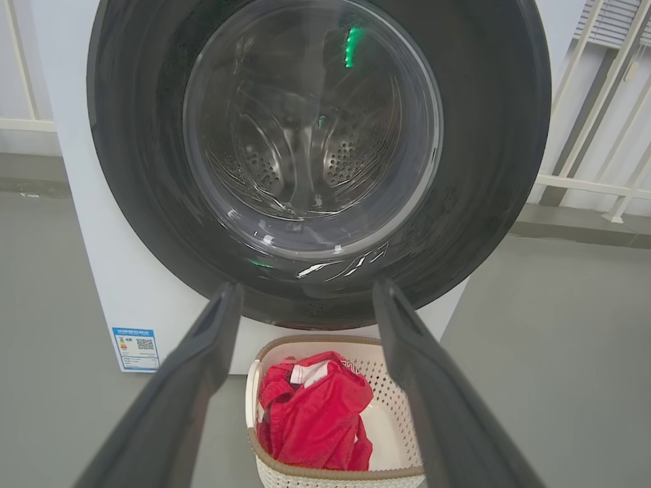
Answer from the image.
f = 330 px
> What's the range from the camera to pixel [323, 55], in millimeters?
Around 393 millimeters
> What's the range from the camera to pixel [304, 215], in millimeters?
Around 492 millimeters
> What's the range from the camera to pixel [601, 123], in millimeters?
Around 1372 millimeters
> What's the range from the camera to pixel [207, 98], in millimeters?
Around 391 millimeters
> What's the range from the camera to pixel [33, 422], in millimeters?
Around 459 millimeters
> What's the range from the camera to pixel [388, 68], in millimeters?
Around 404 millimeters
